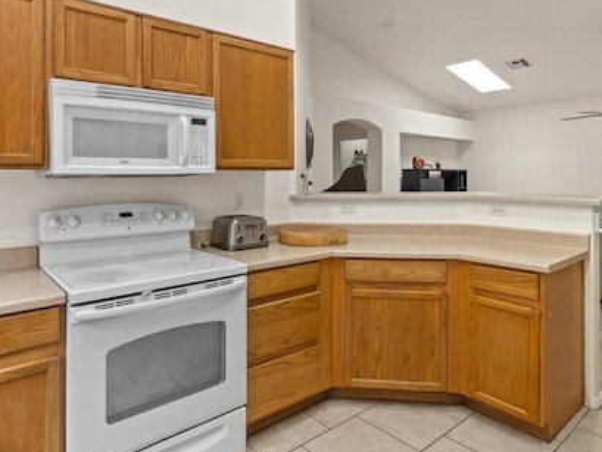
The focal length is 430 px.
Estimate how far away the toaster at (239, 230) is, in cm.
242.6
